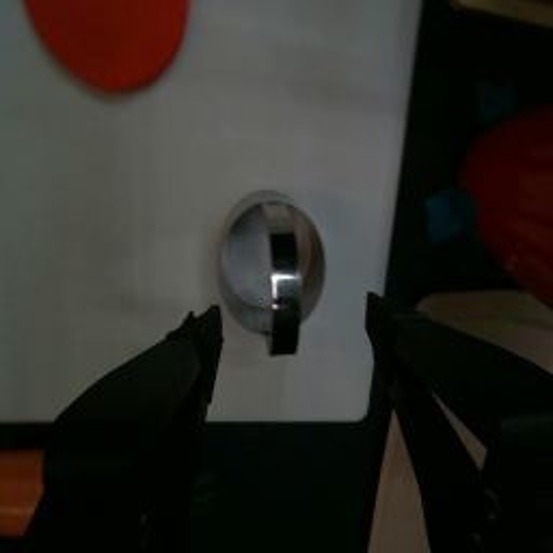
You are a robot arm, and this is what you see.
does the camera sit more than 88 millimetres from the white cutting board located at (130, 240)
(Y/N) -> Y
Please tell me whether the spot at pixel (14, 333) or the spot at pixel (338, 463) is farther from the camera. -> the spot at pixel (338, 463)
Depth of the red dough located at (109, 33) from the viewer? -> 180 millimetres
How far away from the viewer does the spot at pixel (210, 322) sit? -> 128 millimetres
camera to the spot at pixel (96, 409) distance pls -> 77 millimetres
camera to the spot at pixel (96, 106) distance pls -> 188 millimetres
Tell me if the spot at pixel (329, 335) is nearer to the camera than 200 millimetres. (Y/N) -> N
